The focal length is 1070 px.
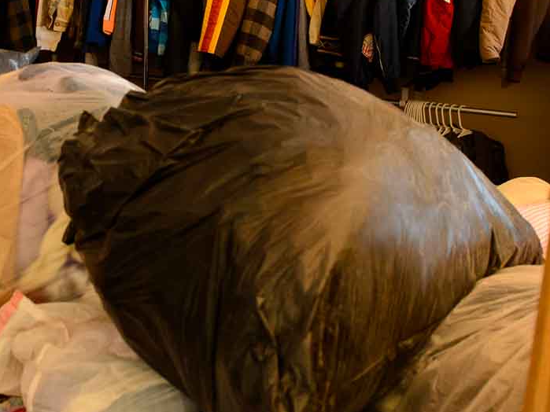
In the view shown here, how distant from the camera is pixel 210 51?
3.94 meters

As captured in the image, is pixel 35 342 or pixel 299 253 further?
pixel 35 342

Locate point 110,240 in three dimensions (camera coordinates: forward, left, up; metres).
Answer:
(1.34, 0.21, -0.04)

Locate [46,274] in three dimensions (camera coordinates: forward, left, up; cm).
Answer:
(163, 35, -11)

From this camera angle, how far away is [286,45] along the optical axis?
392 cm

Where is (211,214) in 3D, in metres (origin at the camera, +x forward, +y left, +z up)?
(1.23, 0.07, -0.01)

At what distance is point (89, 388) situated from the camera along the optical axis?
4.50ft

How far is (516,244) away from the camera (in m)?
1.46

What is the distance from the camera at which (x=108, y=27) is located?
4.14m

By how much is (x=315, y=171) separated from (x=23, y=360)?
532 mm

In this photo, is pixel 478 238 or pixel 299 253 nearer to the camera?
pixel 299 253

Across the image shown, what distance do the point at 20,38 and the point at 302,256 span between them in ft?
11.7

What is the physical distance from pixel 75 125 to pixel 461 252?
67 centimetres

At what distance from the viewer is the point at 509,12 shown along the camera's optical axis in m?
3.65

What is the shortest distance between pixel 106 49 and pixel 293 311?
3.32 meters

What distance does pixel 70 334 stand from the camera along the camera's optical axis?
4.84ft

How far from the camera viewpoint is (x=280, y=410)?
1.15 meters

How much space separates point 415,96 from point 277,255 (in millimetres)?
3093

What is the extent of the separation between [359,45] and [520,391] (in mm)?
2712

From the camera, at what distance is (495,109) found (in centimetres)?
413
